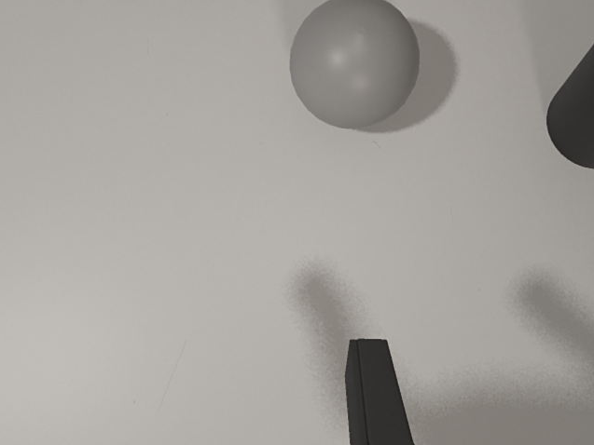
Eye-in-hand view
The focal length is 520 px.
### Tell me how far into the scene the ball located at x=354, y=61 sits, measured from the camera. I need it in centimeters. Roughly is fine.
Around 24 centimeters.

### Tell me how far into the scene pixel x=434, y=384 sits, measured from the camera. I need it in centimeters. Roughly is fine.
It's 28 centimeters away.

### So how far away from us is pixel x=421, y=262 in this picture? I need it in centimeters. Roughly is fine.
Around 29 centimeters.

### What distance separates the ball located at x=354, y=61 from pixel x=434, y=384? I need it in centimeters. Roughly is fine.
Somewhere around 17 centimeters.

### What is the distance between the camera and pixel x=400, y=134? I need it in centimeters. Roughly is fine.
Roughly 30 centimeters from the viewpoint.

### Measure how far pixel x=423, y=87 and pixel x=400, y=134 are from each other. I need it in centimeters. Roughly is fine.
Somewhere around 3 centimeters.

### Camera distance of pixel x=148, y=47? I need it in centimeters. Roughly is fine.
I'd say 31 centimeters.

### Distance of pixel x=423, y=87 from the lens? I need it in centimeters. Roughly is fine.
The camera is 30 centimeters from pixel x=423, y=87.

